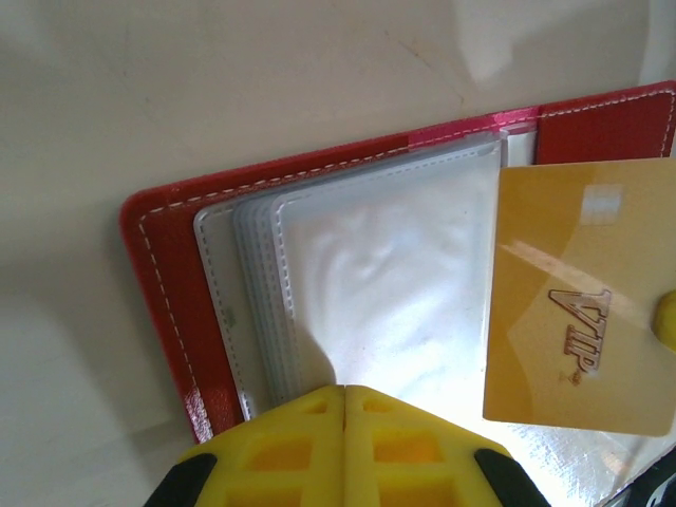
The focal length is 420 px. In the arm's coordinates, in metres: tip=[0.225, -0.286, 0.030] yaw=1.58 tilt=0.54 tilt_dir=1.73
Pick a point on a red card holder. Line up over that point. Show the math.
Red card holder: pixel (627, 124)
Where the gripper would land: (316, 373)
Gap right in the picture ~ 0.106 m
Gap up in the picture ~ 0.055 m
Picture right, in the arm's axes = (cos(yaw), sin(yaw)) = (cos(1.58), sin(1.58)) = (-0.009, 1.000)
Picture up, in the arm's axes = (-sin(yaw), cos(yaw)) = (-1.000, -0.009)
Move = gap right * picture right + gap up * picture up = 0.106 * (-0.009, 1.000) + 0.055 * (-1.000, -0.009) = (-0.056, 0.106) m
Target = tip + move = (0.225, -0.286) + (-0.056, 0.106) = (0.169, -0.180) m
Distance to move = sqrt((-0.056)**2 + 0.106**2) = 0.120 m
Lined up before the move (within 0.02 m)? 0.120 >= 0.02, so no
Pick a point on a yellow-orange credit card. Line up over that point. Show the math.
Yellow-orange credit card: pixel (585, 238)
Where the gripper would land: (316, 373)
Gap right in the picture ~ 0.060 m
Gap up in the picture ~ 0.032 m
Picture right, in the arm's axes = (cos(yaw), sin(yaw)) = (cos(1.58), sin(1.58)) = (-0.009, 1.000)
Picture up, in the arm's axes = (-sin(yaw), cos(yaw)) = (-1.000, -0.009)
Move = gap right * picture right + gap up * picture up = 0.060 * (-0.009, 1.000) + 0.032 * (-1.000, -0.009) = (-0.033, 0.060) m
Target = tip + move = (0.225, -0.286) + (-0.033, 0.060) = (0.192, -0.226) m
Distance to move = sqrt((-0.033)**2 + 0.060**2) = 0.068 m
Lined up before the move (within 0.02 m)? 0.068 >= 0.02, so no
